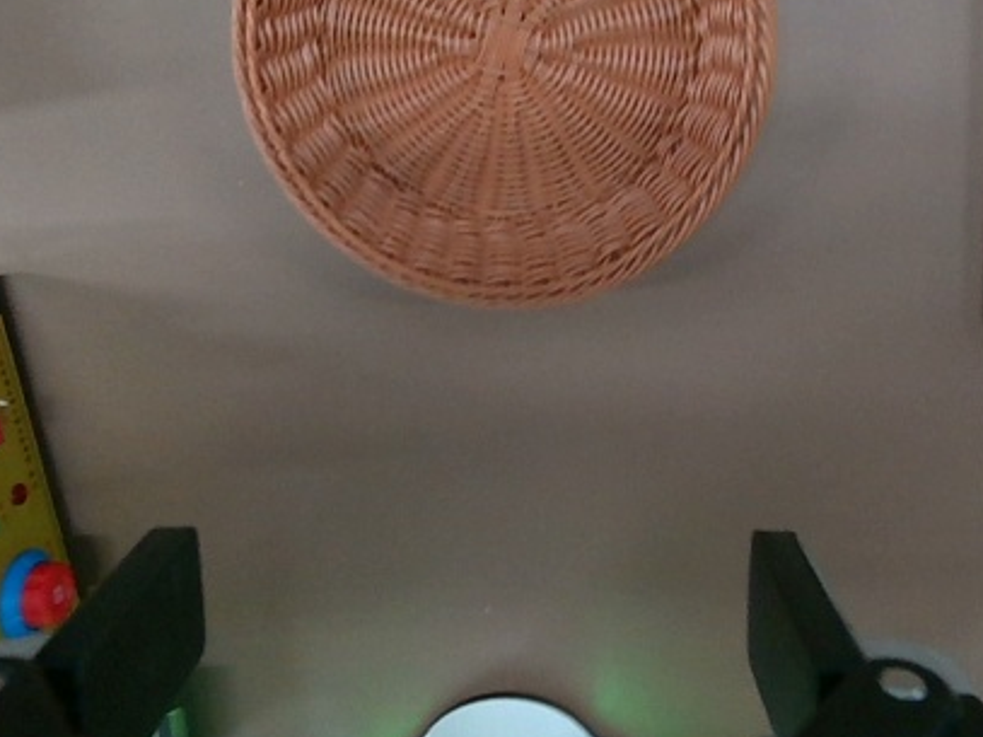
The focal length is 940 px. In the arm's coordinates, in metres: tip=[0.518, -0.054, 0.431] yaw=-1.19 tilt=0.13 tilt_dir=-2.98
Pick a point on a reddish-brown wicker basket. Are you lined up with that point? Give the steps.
Reddish-brown wicker basket: at (505, 13)
Going straight down, the gripper lands at: (547, 127)
Gap right in the image ≈ -0.023 m
Gap up in the image ≈ 0.067 m
Image right, in the arm's axes = (cos(yaw), sin(yaw)) = (cos(-1.19), sin(-1.19)) = (0.372, -0.928)
Image up, in the arm's axes = (-sin(yaw), cos(yaw)) = (0.928, 0.372)
Move = gap right × image right + gap up × image up = -0.023 × (0.372, -0.928) + 0.067 × (0.928, 0.372) = (0.054, 0.046) m
Target = tip + move = (0.518, -0.054) + (0.054, 0.046) = (0.572, -0.008) m
Distance to move = √(0.054² + 0.046²) = 0.071 m
Lined up (within 0.02 m)? 0.071 ≥ 0.02, so no
